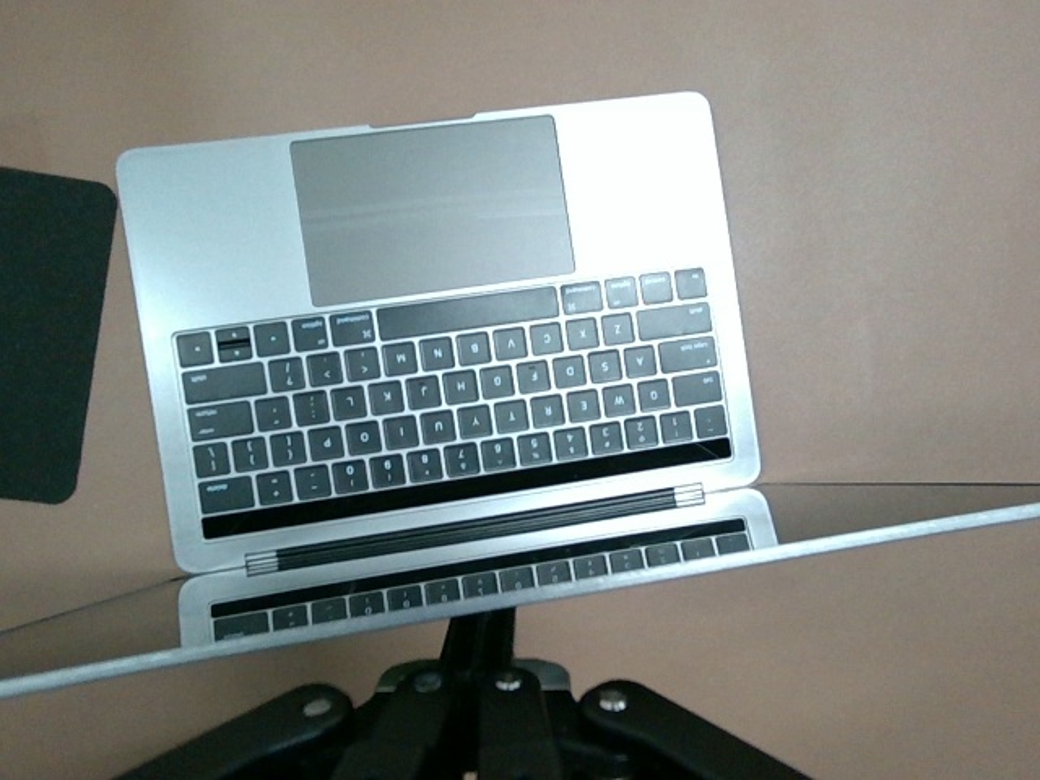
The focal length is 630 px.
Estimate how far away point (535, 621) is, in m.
0.33
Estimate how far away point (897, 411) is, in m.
0.34
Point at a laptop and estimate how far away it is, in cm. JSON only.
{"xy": [446, 358], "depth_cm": 31.8}
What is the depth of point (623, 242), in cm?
32.6
